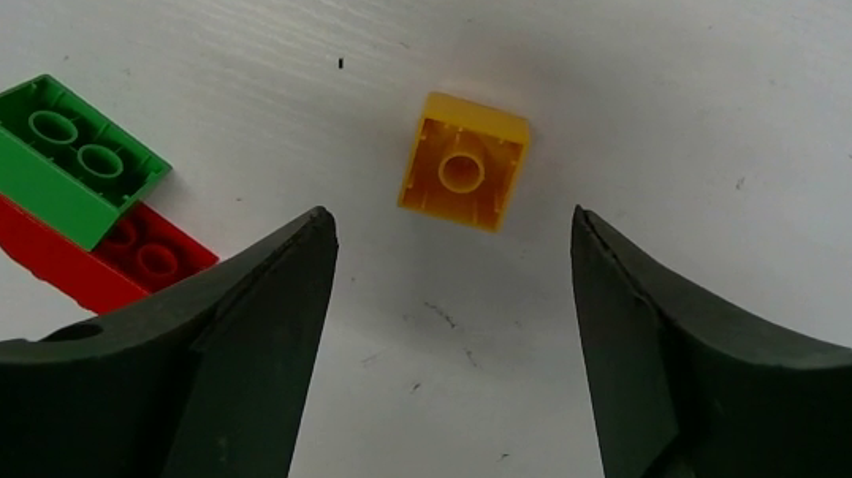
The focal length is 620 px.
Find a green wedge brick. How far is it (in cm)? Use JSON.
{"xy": [46, 151], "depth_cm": 18.0}
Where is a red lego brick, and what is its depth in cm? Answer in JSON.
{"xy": [146, 254], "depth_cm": 20.1}
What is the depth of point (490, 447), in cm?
25.5
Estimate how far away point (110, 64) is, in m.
0.192
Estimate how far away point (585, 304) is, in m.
0.130
